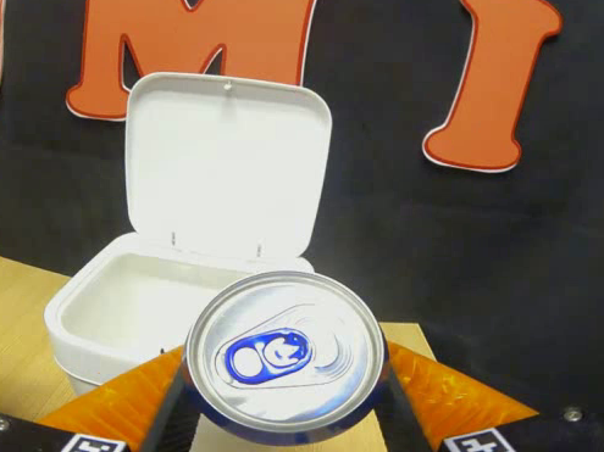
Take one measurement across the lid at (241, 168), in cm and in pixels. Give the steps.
Actual size ≈ 18.5 cm
Edges: (126, 154), (322, 178)
Size in the image = √((322 - 126)² + (178 - 154)²) = 197 px
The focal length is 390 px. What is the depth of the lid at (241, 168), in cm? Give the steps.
Distance from the camera = focal length · actual size / size in the image = 390 · 18.5 / 197 = 36.6 cm
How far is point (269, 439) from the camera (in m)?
0.10
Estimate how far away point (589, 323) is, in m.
0.44
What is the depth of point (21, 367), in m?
0.40
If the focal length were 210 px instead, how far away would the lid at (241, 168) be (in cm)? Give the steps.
Distance from the camera = focal length · actual size / size in the image = 210 · 18.5 / 197 = 19.7 cm
